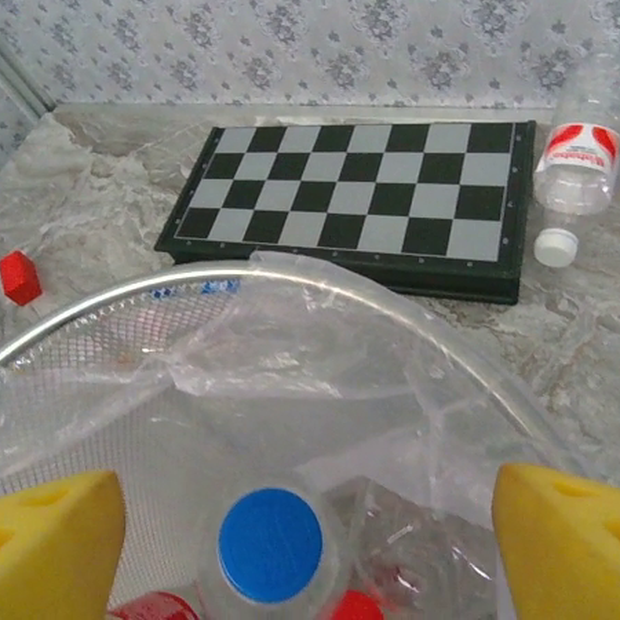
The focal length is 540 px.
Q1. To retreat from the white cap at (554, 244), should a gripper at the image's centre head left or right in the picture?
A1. Left.

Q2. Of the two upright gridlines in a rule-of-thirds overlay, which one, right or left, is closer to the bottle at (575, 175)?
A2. Right.

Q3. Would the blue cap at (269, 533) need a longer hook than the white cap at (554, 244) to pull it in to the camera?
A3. No.

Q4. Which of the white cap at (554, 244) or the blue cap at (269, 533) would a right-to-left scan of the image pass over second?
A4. The blue cap.

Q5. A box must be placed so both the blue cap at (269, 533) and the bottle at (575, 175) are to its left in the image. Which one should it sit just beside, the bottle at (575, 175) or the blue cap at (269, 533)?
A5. The bottle.

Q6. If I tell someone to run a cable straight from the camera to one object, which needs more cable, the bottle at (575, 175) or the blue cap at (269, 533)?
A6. The bottle.

